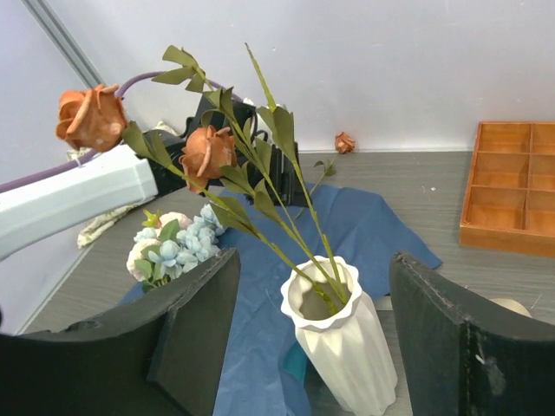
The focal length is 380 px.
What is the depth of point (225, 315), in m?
0.128
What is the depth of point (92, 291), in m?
0.726
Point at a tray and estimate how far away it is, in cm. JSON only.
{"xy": [536, 212], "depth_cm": 57.9}
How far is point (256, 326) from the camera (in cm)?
58.0
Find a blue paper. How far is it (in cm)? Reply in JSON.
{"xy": [263, 373], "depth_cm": 52.5}
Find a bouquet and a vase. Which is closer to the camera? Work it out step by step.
Bouquet: pixel (176, 242), depth ≈ 69.5 cm
Vase: pixel (342, 341), depth ≈ 31.7 cm
Depths: 31.7 < 69.5
Closer to the camera: vase
